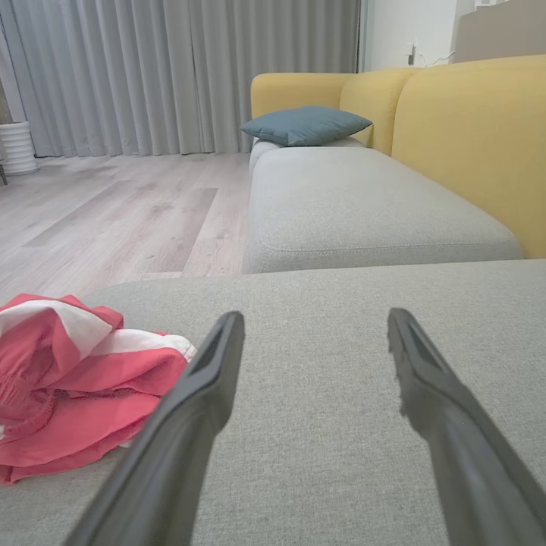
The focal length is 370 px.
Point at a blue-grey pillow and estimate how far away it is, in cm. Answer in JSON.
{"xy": [309, 126], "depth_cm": 166.2}
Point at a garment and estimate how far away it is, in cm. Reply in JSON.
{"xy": [49, 380], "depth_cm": 25.0}
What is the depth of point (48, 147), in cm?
341.1
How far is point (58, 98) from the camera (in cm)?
322.6
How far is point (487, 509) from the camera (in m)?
0.06
